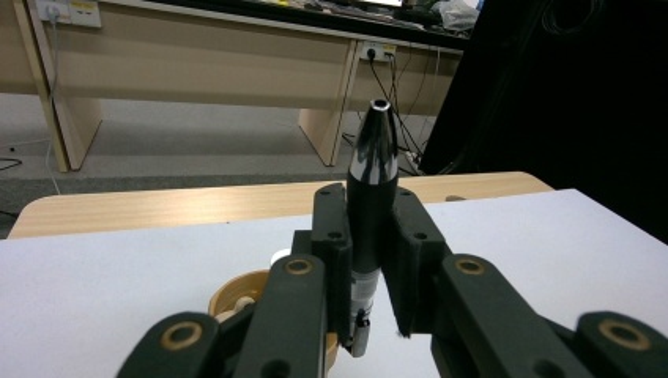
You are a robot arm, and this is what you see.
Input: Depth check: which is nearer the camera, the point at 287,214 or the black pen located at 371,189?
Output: the black pen located at 371,189
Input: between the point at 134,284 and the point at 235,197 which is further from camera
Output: the point at 235,197
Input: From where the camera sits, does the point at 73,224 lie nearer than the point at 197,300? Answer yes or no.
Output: no
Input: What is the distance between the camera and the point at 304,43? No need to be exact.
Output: ~148 centimetres
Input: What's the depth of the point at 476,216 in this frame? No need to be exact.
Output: ~47 centimetres
